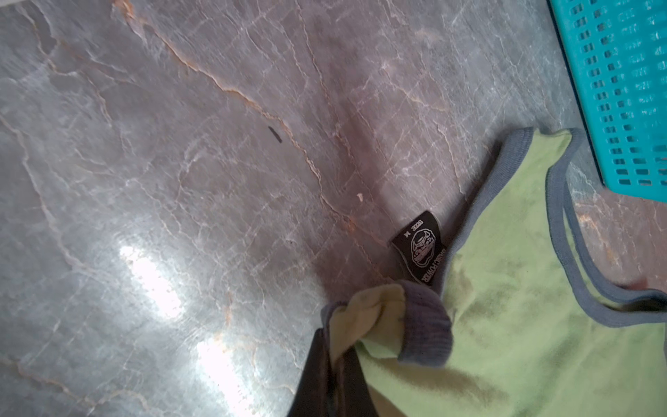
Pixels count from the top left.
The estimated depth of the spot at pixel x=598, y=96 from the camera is 21.7 cm.
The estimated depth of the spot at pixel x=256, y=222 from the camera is 14.1 cm.
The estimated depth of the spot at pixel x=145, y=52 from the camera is 12.1 cm.
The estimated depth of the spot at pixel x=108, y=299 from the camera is 11.9 cm.
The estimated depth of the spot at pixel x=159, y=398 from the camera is 12.7 cm.
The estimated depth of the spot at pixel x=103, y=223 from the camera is 11.7 cm.
